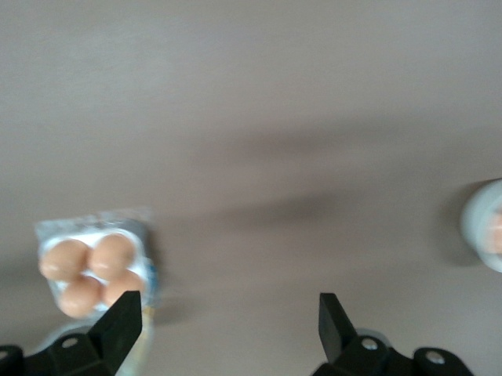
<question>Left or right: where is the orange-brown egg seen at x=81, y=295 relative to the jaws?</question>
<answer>Left for the orange-brown egg seen at x=81, y=295.</answer>
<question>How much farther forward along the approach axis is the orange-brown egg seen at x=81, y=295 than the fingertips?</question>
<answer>14.8 cm along the approach axis.</answer>
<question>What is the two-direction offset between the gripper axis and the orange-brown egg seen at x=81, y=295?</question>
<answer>Move the gripper 16.9 cm to the left and 7.0 cm down.</answer>
